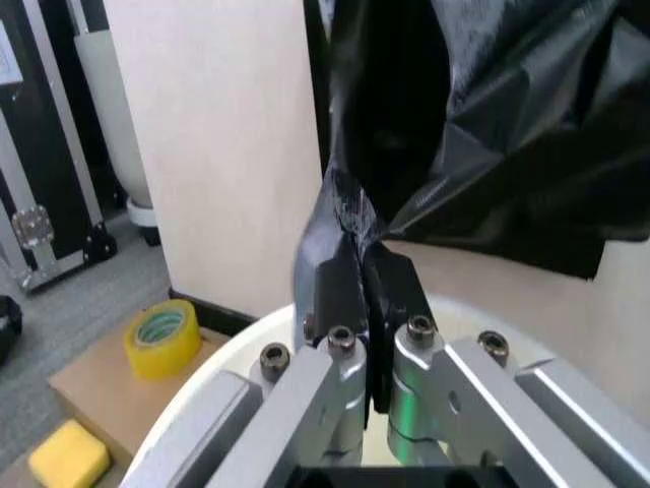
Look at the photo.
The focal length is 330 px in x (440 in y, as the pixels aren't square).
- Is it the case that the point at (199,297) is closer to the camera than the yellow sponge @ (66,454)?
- No
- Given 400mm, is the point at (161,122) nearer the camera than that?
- No
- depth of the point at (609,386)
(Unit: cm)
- 36.1cm
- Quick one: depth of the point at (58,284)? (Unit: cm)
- 96.9cm
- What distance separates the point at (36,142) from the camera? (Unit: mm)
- 880mm
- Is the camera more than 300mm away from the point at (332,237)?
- No
